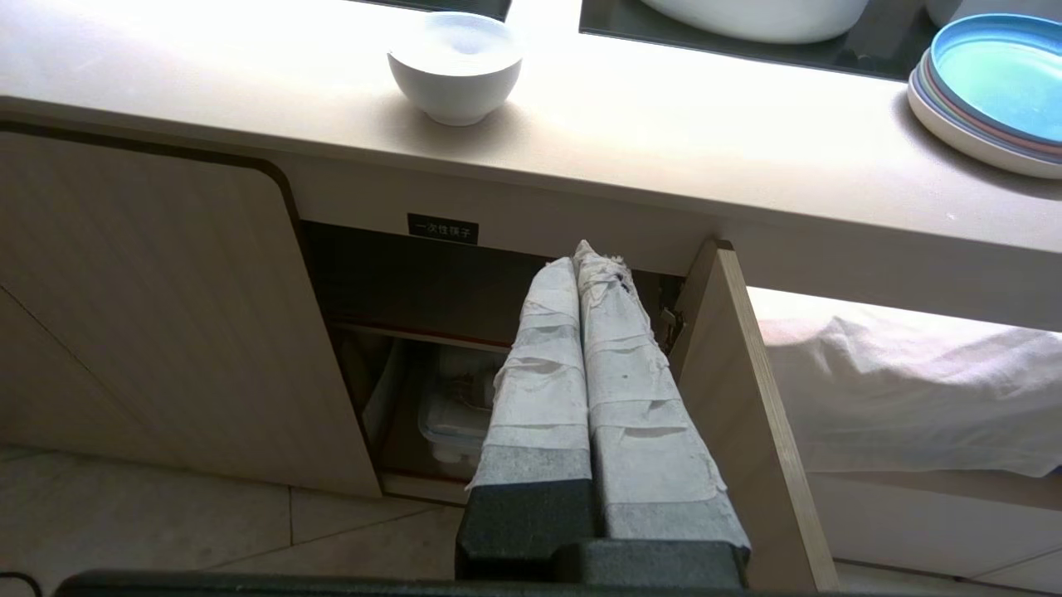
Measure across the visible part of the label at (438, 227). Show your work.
Actual span ≈ 6.8 cm
Edges: (408, 223), (477, 234)
Apparent span = sqrt((477 - 408)^2 + (234 - 223)^2) = 70 px
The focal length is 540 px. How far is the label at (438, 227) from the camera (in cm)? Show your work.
Depth = focal length * actual span / apparent span = 540 * 6.8 / 70 = 52.5 cm
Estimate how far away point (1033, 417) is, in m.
0.801
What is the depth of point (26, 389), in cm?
88.7
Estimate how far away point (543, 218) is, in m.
0.471
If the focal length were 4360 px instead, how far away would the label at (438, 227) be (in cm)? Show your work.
Depth = focal length * actual span / apparent span = 4360 * 6.8 / 70 = 423.5 cm
